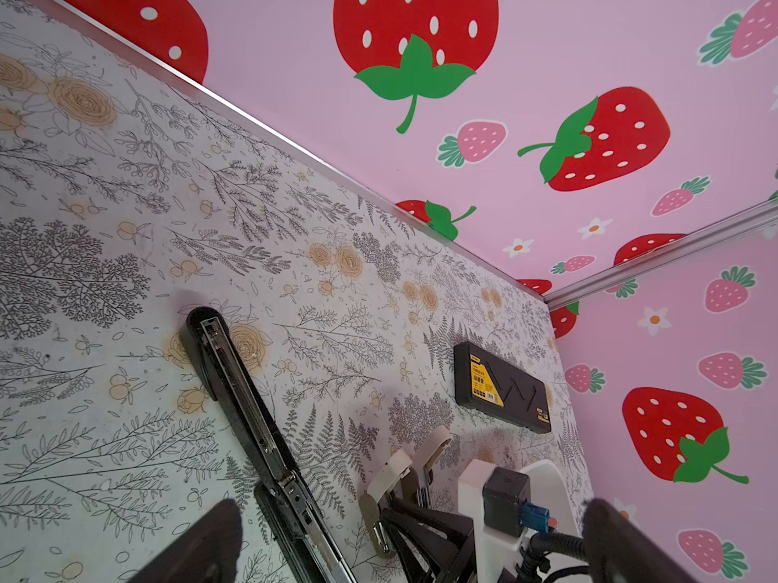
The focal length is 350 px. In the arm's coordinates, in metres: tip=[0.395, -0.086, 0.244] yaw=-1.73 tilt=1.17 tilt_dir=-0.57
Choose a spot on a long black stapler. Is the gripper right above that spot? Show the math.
Long black stapler: at (316, 561)
Spot straight below the gripper: (174, 535)
Offset right in the image ≈ 0.100 m
Offset up in the image ≈ -0.016 m
Image right, in the arm's axes = (cos(yaw), sin(yaw)) = (cos(-1.73), sin(-1.73)) = (-0.159, -0.987)
Image up, in the arm's axes = (-sin(yaw), cos(yaw)) = (0.987, -0.159)
Move = offset right × image right + offset up × image up = 0.100 × (-0.159, -0.987) + (-0.016) × (0.987, -0.159) = (-0.032, -0.096) m
Target = tip + move = (0.395, -0.086) + (-0.032, -0.096) = (0.363, -0.182) m
Length of the move = √((-0.032)² + (-0.096)²) = 0.101 m
Lined up (within 0.02 m)? 0.101 ≥ 0.02, so no
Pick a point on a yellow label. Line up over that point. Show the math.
Yellow label: at (483, 387)
Spot straight below the gripper: (174, 535)
Offset right in the image ≈ 0.344 m
Offset up in the image ≈ 0.178 m
Image right, in the arm's axes = (cos(yaw), sin(yaw)) = (cos(-1.73), sin(-1.73)) = (-0.159, -0.987)
Image up, in the arm's axes = (-sin(yaw), cos(yaw)) = (0.987, -0.159)
Move = offset right × image right + offset up × image up = 0.344 × (-0.159, -0.987) + 0.178 × (0.987, -0.159) = (0.121, -0.368) m
Target = tip + move = (0.395, -0.086) + (0.121, -0.368) = (0.516, -0.454) m
Length of the move = √(0.121² + (-0.368)²) = 0.387 m
Lined up to begin with (within 0.02 m)? 0.387 ≥ 0.02, so no
